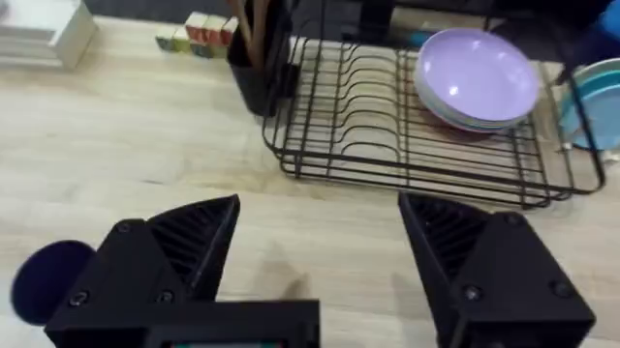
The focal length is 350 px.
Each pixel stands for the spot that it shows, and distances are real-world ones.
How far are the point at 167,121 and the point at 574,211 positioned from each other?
596 millimetres

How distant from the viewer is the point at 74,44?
57.2 cm

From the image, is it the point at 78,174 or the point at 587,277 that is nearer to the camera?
the point at 587,277

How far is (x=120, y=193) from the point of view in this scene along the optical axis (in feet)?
1.55

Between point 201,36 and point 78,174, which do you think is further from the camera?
point 201,36

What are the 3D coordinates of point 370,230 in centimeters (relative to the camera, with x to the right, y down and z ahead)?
(7.3, 8.1, 46.2)

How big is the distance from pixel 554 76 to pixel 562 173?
202 mm

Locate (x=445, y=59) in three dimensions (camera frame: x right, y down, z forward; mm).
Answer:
(200, -168, 540)

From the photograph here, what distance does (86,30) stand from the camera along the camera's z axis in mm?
600

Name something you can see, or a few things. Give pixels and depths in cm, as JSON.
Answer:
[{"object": "black utensil holder", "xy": [258, 67], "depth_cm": 46.4}, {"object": "rack", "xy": [417, 130], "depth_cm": 54.0}]

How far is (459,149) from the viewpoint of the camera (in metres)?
0.53

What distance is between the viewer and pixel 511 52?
535 millimetres

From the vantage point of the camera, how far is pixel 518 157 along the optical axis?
20.51 inches

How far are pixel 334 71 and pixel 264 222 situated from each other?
288 millimetres

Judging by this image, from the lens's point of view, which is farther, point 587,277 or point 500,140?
point 500,140

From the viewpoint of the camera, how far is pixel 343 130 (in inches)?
21.11

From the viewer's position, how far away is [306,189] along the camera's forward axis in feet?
1.60

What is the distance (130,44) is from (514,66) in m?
0.63
